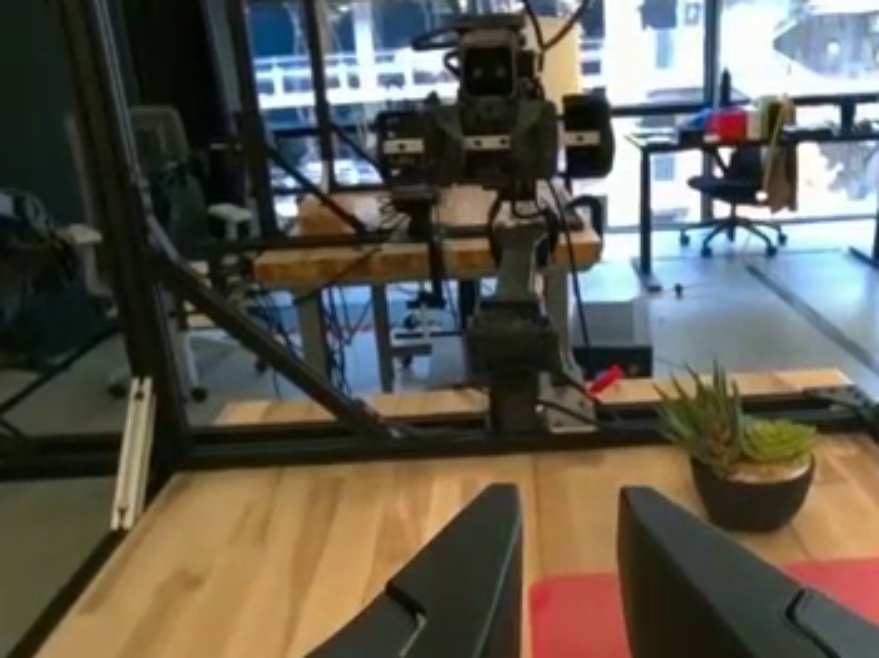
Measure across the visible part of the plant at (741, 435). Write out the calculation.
Physical span ≈ 11.3 cm
Edge pixels: (673, 391), (787, 465)
Span in pixels = √((787 − 673)² + (465 − 391)²) = 136 px
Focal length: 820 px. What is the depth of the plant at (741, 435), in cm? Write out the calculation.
Depth = focal length × physical span / span in pixels = 820 × 11.3 / 136 = 68.1 cm
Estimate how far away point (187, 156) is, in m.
2.138
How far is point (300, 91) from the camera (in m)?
4.241
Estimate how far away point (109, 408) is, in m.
2.922
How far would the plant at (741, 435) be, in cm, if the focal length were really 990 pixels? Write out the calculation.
Depth = focal length × physical span / span in pixels = 990 × 11.3 / 136 = 82.3 cm
